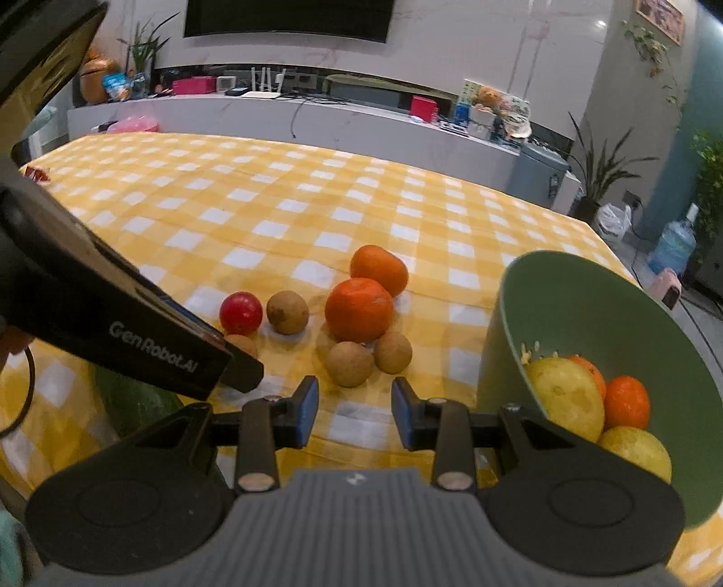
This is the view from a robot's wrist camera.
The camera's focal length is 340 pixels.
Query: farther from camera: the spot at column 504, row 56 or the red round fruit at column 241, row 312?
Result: spot at column 504, row 56
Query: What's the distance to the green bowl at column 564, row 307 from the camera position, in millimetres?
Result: 220
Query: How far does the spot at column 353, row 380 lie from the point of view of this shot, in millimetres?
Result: 186
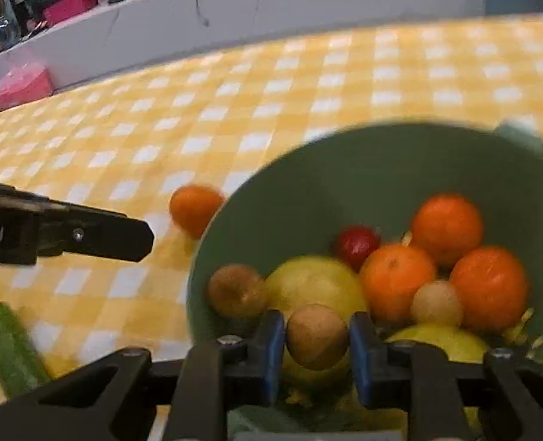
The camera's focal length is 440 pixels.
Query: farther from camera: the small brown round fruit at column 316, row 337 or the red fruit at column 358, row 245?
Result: red fruit
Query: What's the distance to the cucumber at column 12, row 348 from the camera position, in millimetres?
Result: 264
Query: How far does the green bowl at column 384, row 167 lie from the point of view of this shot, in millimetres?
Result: 266
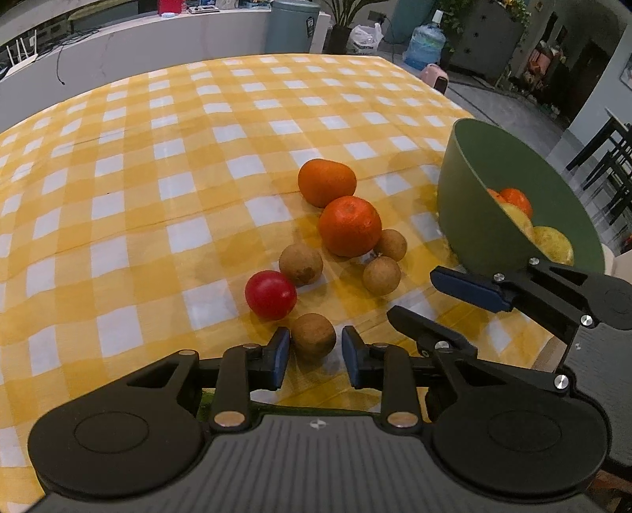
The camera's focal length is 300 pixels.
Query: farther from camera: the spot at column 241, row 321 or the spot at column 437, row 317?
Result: spot at column 437, row 317
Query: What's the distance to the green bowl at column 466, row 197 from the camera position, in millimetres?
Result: 189
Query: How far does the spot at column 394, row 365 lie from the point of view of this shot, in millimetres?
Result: 91
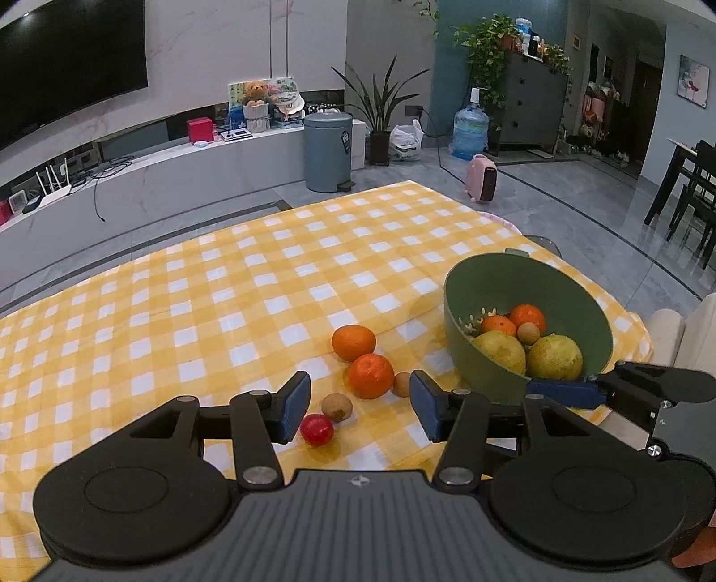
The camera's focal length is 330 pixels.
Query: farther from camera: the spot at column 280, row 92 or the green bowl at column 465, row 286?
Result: spot at column 280, row 92
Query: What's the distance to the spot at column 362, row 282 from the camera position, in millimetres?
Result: 459
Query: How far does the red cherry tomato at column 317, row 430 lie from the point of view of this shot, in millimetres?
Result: 270
